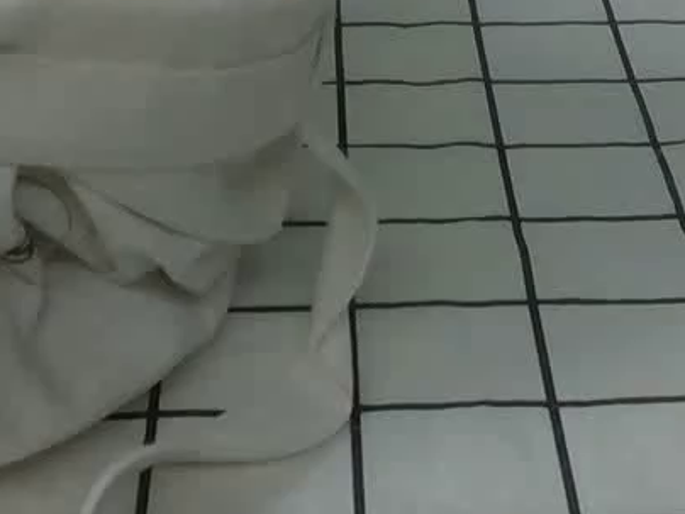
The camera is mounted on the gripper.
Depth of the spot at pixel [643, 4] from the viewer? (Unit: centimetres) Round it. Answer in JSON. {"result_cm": 53}
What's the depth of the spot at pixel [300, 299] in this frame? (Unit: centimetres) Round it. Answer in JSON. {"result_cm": 40}
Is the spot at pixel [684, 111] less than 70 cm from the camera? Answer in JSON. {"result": true}
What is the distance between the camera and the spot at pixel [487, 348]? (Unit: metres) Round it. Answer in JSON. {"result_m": 0.39}
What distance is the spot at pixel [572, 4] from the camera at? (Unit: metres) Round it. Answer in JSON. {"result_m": 0.54}
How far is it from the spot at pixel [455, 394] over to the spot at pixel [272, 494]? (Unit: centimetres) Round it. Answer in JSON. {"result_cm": 6}
